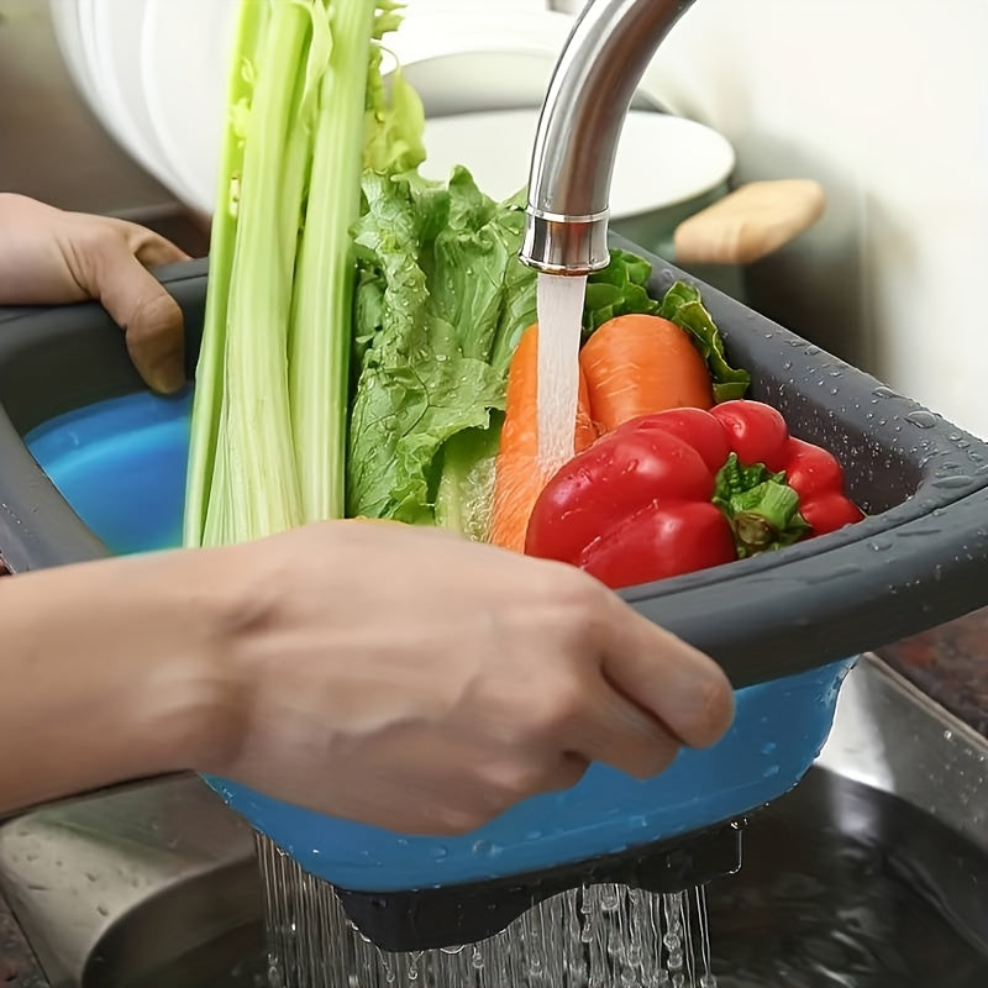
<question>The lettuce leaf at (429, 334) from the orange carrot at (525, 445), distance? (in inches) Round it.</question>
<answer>Approximately 3 inches.</answer>
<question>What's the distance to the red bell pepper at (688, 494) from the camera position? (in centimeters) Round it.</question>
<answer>I'd say 63 centimeters.</answer>
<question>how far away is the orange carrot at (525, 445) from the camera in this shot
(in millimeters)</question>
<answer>706 millimeters or so.</answer>
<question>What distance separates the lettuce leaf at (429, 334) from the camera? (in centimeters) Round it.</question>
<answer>I'd estimate 76 centimeters.</answer>
